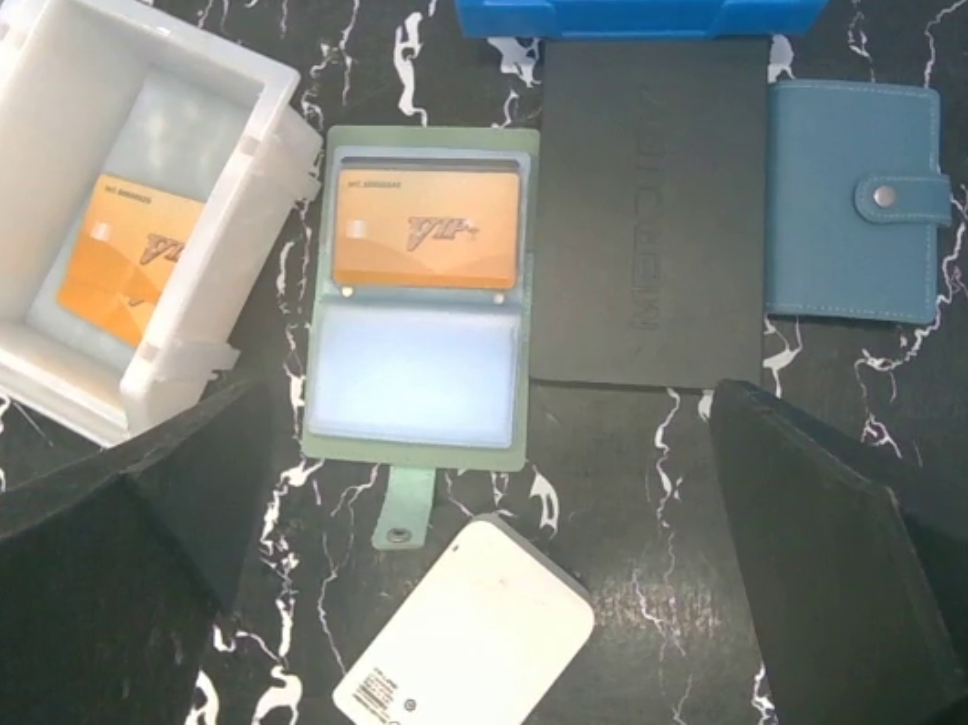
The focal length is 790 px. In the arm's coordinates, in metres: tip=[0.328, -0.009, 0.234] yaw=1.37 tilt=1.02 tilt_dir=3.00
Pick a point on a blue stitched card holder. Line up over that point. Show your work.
Blue stitched card holder: pixel (855, 183)
Going straight down, the gripper lands at: (541, 406)
Error right in the image ≈ 0.139 m
Error up in the image ≈ 0.094 m
Image right, in the arm's axes = (cos(yaw), sin(yaw)) = (cos(1.37), sin(1.37)) = (0.199, 0.980)
Image up, in the arm's axes = (-sin(yaw), cos(yaw)) = (-0.980, 0.199)
Move = error right × image right + error up × image up = 0.139 × (0.199, 0.980) + 0.094 × (-0.980, 0.199) = (-0.064, 0.155) m
Target = tip + move = (0.328, -0.009) + (-0.064, 0.155) = (0.264, 0.146) m
Length of the move = √((-0.064)² + 0.155²) = 0.168 m
Lined up to begin with (within 0.02 m)? 0.168 ≥ 0.02, so no
